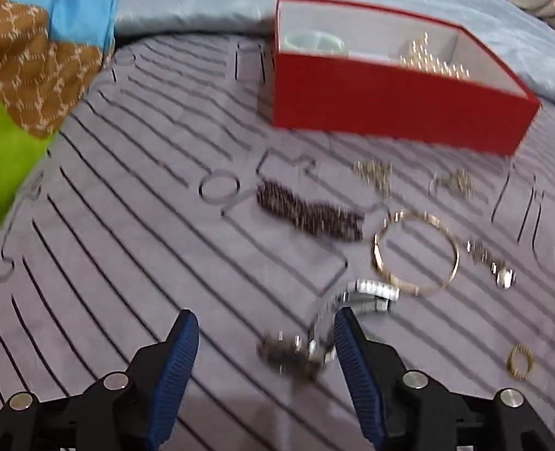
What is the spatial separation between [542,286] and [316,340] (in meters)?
0.169

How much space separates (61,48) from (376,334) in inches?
17.65

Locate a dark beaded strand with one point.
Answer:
(308, 211)

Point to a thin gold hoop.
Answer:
(416, 251)

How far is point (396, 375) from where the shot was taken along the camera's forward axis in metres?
0.080

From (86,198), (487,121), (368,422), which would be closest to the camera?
(368,422)

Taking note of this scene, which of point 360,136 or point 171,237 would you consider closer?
point 171,237

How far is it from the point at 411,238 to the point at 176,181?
153 mm

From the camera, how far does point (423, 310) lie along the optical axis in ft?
0.561

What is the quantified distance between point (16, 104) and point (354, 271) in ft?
1.233

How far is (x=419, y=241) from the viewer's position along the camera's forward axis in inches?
7.81

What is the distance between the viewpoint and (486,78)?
0.947 feet

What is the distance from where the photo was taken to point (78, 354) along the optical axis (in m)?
0.139

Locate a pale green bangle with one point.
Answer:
(313, 40)

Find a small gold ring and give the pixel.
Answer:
[521,360]

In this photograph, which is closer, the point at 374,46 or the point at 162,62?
the point at 162,62

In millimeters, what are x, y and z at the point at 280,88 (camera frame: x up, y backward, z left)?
(96, -224, -3)

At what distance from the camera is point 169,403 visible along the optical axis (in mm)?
78

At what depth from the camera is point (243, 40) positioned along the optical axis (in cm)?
35.8

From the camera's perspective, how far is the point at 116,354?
5.64 inches

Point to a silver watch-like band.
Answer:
[360, 302]

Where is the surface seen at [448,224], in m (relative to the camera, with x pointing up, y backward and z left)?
(0.000, -0.208, -0.114)
